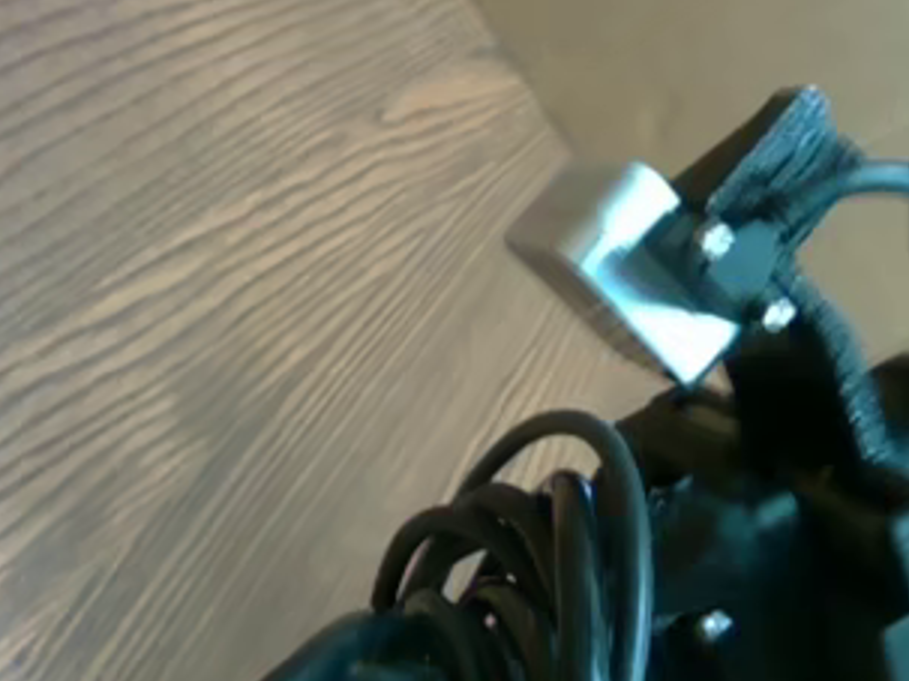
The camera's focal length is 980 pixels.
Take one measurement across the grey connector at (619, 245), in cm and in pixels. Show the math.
Physical span ≈ 4.8 cm
Edges: (554, 183), (728, 349)
Apparent span = √((728 - 554)² + (349 - 183)²) = 240 px
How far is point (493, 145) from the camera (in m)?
0.711
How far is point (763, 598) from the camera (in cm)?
19.4
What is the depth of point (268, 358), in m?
0.417
